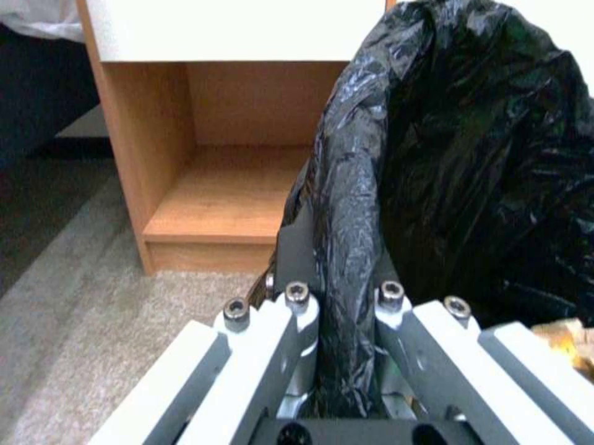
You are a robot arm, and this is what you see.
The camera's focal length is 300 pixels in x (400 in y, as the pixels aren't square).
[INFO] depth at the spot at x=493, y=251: 204 mm
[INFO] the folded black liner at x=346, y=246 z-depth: 95 mm
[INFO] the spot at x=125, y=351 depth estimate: 444 mm
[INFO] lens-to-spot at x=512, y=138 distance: 174 mm
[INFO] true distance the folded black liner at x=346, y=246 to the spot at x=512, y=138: 141 mm
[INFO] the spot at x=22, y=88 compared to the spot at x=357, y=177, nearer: the spot at x=357, y=177
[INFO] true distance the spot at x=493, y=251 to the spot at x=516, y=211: 25 mm
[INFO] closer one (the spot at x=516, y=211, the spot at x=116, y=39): the spot at x=516, y=211
